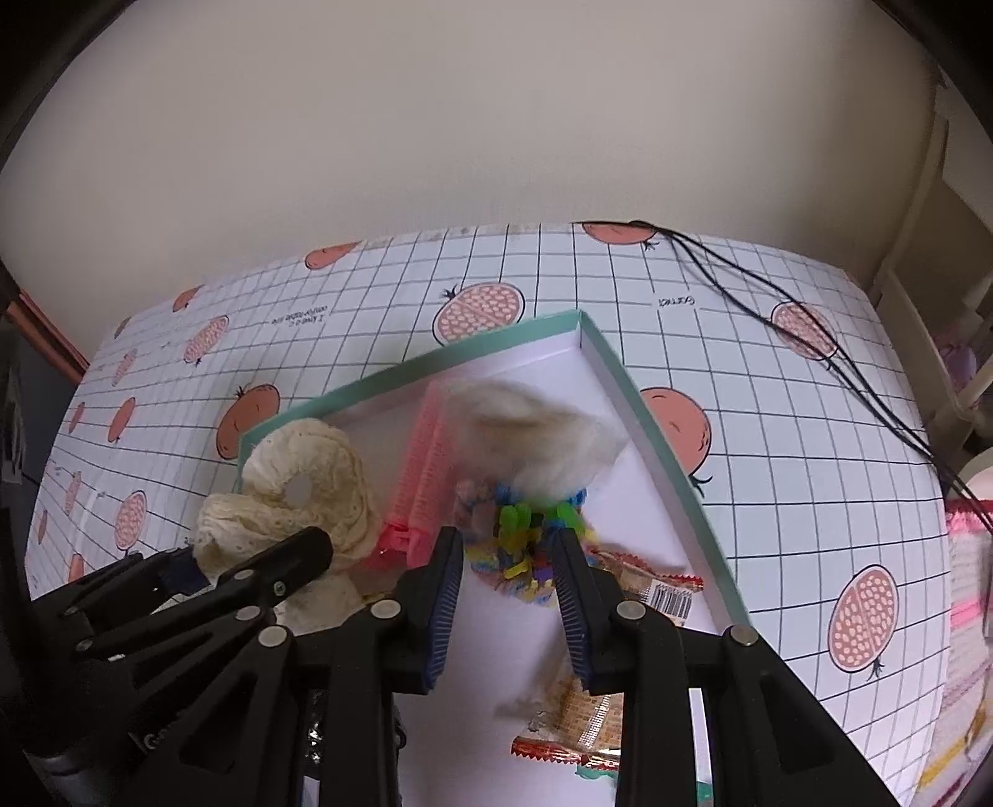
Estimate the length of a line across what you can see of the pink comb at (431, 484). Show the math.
Real span ≈ 2.6 cm
Endpoints: (400, 473), (450, 491)
Apparent span = √((450 − 400)² + (491 − 473)²) = 53 px
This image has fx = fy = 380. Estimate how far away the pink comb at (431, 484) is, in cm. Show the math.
Distance from the camera = focal length × real span / apparent span = 380 × 2.6 / 53 = 18.6 cm
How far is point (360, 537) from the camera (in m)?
0.15
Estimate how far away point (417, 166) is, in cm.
31.3
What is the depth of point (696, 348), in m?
0.23
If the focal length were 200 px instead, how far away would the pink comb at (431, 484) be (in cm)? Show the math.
Distance from the camera = focal length × real span / apparent span = 200 × 2.6 / 53 = 9.8 cm
